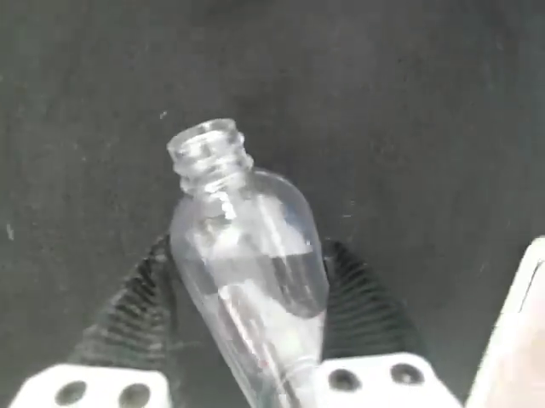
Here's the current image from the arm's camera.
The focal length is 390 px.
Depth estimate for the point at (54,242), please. 12.8 cm
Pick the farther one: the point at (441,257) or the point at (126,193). the point at (441,257)
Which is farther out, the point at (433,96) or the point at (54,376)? the point at (433,96)
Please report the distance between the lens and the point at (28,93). 11.5 cm
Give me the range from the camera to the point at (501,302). 16.6 cm
